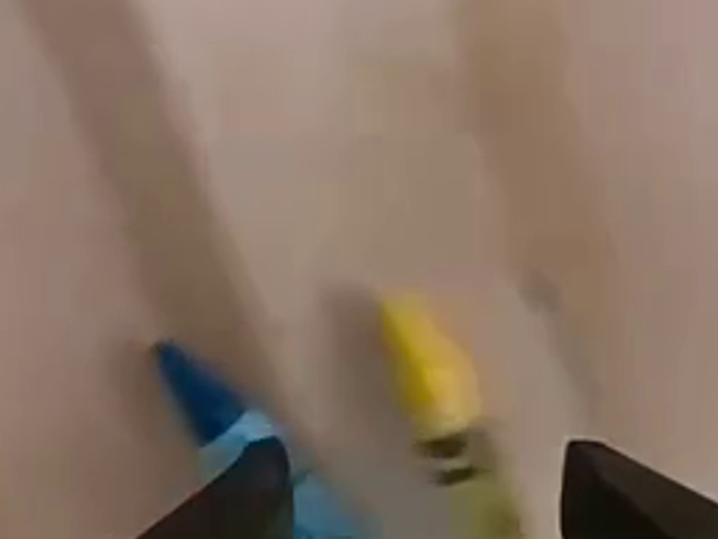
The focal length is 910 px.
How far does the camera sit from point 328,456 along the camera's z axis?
11.9cm

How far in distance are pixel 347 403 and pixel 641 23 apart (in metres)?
0.06

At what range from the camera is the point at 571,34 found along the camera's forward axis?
0.351ft

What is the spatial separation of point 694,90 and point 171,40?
62 millimetres

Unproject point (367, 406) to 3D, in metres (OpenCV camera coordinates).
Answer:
(0.001, 0.018, 0.118)

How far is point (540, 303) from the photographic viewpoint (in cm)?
11.3

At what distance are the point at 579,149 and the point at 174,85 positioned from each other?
4.9 cm

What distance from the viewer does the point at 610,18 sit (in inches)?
4.18

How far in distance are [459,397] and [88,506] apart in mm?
53

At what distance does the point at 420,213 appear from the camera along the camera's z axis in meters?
0.11

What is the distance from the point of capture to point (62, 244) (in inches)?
4.55

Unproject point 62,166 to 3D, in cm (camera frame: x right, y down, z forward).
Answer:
(-3.7, -1.3, 11.3)

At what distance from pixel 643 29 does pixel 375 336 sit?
48mm

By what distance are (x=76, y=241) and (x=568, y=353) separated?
0.210 feet

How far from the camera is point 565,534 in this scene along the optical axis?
0.330ft

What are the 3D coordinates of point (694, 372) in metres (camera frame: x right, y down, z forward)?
(0.042, 0.013, 0.114)

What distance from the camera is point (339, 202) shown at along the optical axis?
0.369 feet

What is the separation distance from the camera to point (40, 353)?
11.9 centimetres
